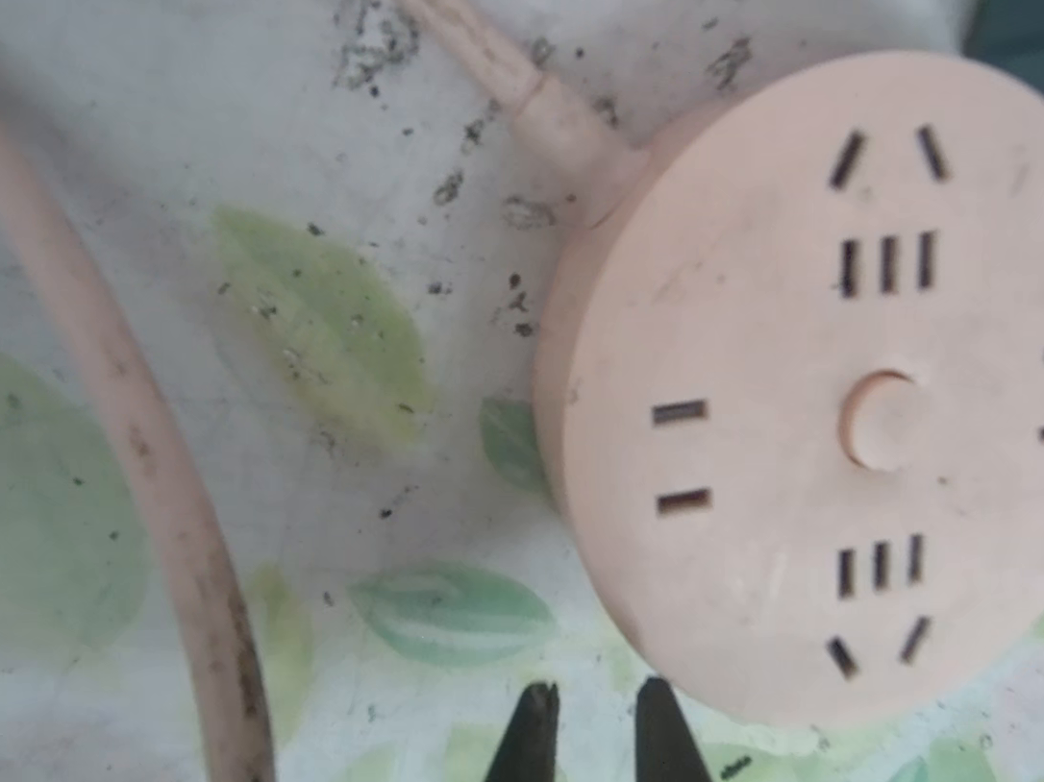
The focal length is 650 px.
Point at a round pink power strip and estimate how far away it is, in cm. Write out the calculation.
Location: (843, 341)
Opposite edges: (735, 106), (974, 672)
Apparent span = √((974 − 735)² + (672 − 106)²) = 614 px
Real span ≈ 9.8 cm
Depth = focal length × real span / apparent span = 650 × 9.8 / 614 = 10.4 cm
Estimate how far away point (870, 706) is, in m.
0.109
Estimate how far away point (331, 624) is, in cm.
11.5
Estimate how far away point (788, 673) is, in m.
0.103
